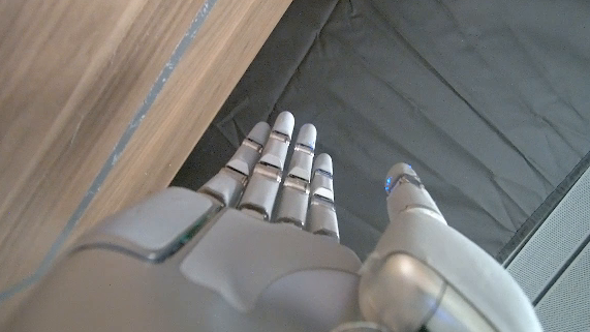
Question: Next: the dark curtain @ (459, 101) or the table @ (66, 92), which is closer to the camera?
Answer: The table.

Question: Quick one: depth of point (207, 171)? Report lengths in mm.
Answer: 564 millimeters.

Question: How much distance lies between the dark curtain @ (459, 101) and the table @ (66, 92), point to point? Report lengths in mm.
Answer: 694 millimeters.

